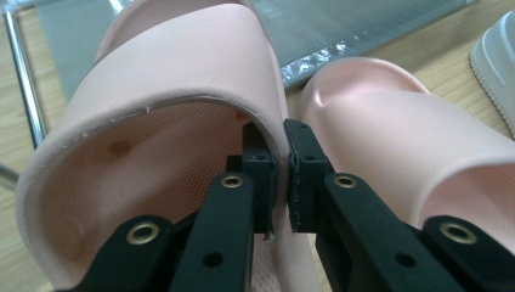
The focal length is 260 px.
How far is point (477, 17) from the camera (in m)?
0.296
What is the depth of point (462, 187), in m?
0.168
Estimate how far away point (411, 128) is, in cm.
13.2
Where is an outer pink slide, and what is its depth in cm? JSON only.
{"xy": [128, 161], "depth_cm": 13.5}
